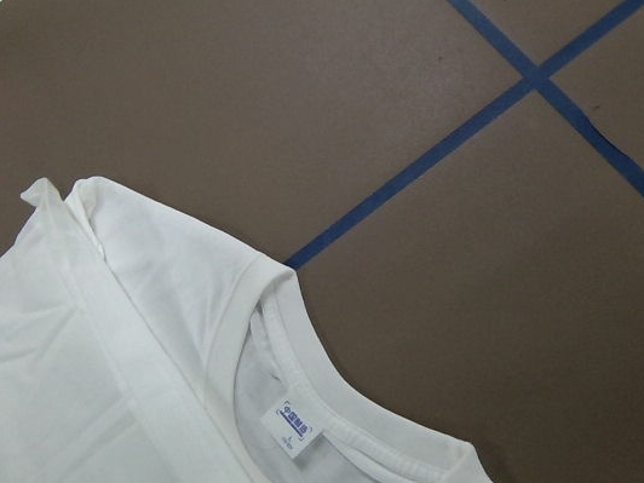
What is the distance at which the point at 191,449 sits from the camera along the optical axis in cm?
34.3

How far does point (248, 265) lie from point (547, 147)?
19.5 centimetres

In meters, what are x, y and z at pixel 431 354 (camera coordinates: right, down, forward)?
(0.061, 0.063, 0.311)

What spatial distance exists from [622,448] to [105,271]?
341 mm

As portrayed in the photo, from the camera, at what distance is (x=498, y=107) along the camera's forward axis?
33.6cm

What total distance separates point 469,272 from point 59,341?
0.949ft

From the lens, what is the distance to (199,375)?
13.95 inches

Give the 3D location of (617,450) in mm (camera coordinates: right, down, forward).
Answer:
(144, 102, 266)

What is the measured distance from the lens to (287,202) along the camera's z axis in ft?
1.214

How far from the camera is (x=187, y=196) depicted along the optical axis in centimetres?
40.0

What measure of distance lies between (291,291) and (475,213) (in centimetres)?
12.0

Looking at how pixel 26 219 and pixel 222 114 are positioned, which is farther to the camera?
pixel 26 219

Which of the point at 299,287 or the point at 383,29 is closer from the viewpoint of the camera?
the point at 299,287

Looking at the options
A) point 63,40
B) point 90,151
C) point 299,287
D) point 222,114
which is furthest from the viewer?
point 63,40

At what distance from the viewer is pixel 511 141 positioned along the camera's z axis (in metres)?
0.328

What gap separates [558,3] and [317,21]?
0.160 meters

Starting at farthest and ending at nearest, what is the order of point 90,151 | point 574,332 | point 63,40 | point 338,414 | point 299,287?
point 63,40, point 90,151, point 299,287, point 338,414, point 574,332

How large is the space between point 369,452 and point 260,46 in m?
0.289

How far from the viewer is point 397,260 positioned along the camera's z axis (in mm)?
333

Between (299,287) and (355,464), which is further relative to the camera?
(299,287)

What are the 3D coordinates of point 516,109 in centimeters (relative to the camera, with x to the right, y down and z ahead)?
(11.6, -7.9, 33.2)

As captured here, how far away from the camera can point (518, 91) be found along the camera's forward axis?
334 mm

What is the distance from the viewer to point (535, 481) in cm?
27.5
